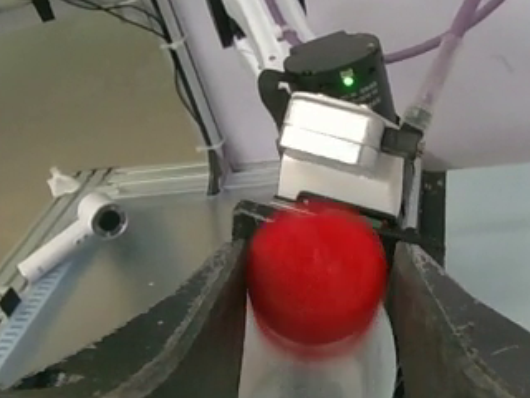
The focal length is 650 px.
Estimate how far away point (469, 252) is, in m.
0.724
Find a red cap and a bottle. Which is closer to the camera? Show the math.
Red cap: pixel (317, 262), depth ≈ 13.9 cm
Bottle: pixel (307, 395), depth ≈ 17.7 cm
Compare the depths: 13.9 < 17.7
Closer to the camera: red cap
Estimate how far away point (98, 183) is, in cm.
104.3
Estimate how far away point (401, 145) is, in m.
0.275
